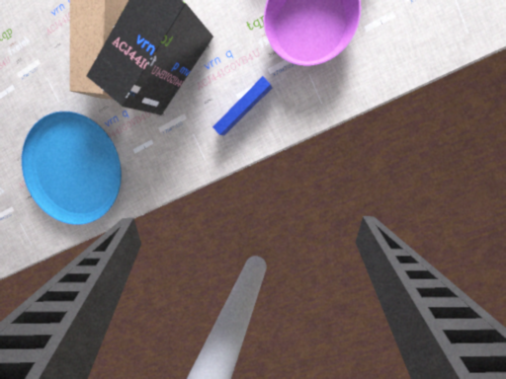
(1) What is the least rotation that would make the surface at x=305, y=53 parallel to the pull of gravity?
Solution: 90°
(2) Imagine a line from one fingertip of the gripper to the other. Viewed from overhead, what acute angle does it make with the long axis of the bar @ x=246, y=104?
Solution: 42°
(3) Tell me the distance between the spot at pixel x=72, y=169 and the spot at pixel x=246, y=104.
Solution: 27 centimeters
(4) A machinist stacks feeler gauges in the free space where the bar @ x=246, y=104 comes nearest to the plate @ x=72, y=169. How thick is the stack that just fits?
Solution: 14 centimeters
